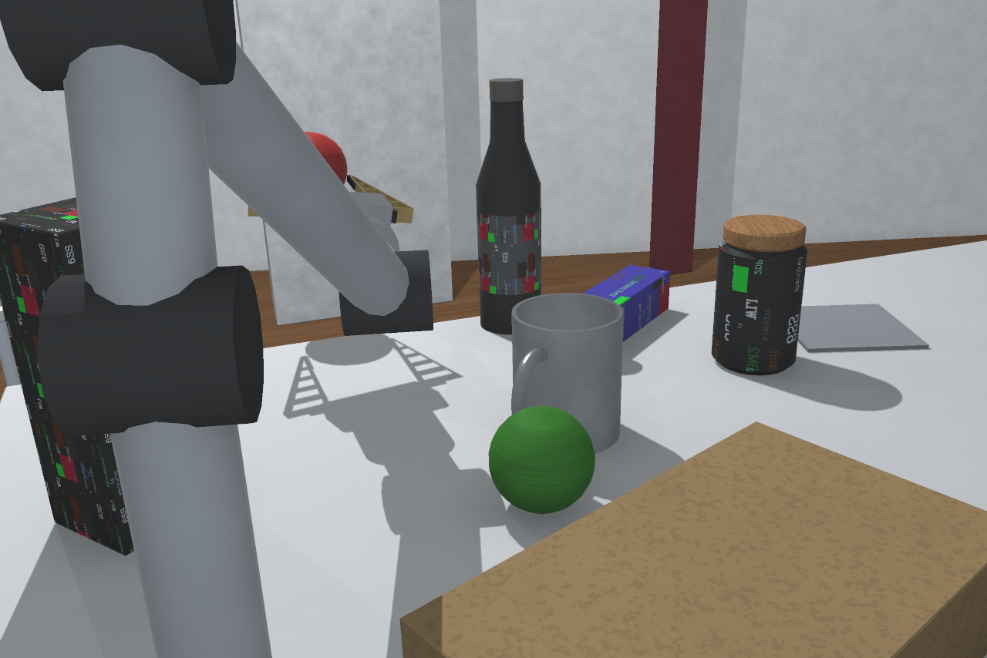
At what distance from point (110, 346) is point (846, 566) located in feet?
1.040

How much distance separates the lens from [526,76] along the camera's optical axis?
3149 mm

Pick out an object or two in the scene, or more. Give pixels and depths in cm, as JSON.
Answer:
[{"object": "tile", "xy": [853, 330], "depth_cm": 82.1}, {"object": "mug", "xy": [570, 360], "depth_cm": 59.8}]

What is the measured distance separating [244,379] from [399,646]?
0.705 feet

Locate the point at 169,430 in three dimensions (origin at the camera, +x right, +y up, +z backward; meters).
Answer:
(-0.108, -0.034, -0.295)

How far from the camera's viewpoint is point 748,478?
1.532 ft

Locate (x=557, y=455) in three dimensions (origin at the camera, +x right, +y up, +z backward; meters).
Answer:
(0.038, -0.075, -0.525)

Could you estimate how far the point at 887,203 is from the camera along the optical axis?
343.3cm

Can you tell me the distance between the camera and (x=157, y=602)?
1.060 feet

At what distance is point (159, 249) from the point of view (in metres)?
0.283

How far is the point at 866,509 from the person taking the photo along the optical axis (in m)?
0.437

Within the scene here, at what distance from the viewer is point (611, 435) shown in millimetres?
635

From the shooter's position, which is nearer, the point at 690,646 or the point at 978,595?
the point at 690,646

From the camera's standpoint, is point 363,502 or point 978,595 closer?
point 978,595

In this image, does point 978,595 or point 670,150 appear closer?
point 978,595

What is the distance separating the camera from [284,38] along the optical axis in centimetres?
249.8

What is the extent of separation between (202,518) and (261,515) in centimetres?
26.6

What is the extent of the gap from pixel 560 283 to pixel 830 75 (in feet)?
4.130
